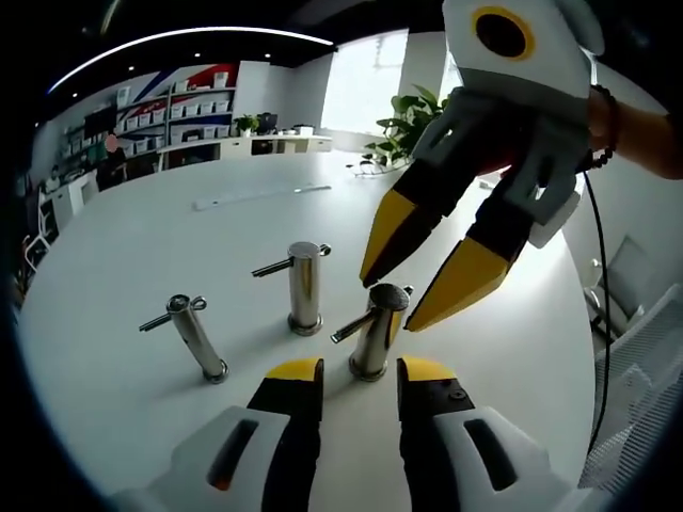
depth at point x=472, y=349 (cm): 16.2
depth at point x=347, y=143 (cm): 350.9
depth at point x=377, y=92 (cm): 276.8
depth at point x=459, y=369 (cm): 14.5
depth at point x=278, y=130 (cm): 322.8
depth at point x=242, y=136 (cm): 262.5
